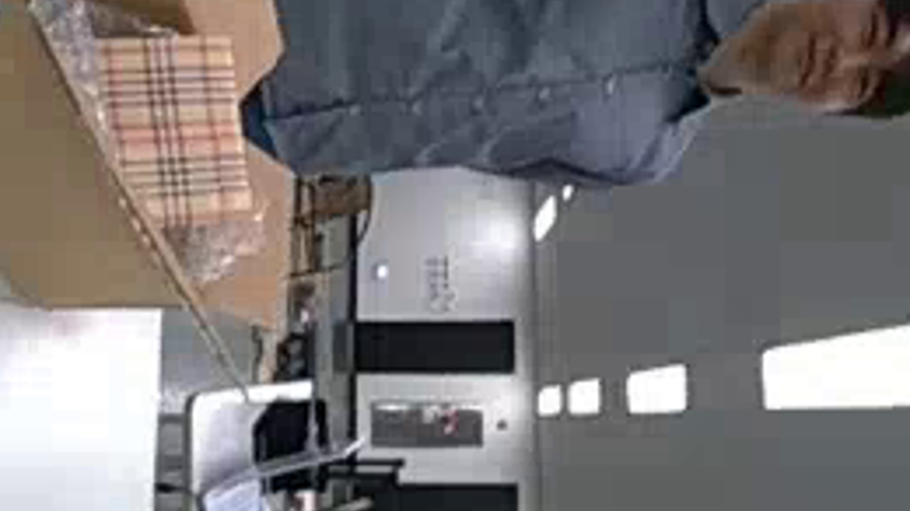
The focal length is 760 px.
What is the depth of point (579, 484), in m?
7.57
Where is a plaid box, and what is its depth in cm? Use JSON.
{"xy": [169, 82], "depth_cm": 41.5}
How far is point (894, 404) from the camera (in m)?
2.63
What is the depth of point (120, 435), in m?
0.59
